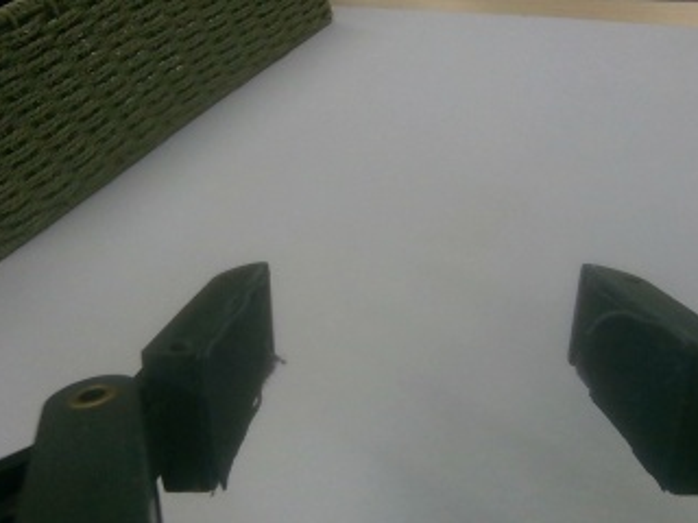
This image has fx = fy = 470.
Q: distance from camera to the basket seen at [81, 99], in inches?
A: ~13 inches
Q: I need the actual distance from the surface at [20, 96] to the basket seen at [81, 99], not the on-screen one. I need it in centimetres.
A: ~4 centimetres
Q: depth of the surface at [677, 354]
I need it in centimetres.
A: ~7 centimetres
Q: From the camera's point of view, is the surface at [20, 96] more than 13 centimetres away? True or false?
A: true
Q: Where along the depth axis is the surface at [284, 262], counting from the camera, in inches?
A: ~10 inches
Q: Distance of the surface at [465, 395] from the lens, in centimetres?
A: ~19 centimetres
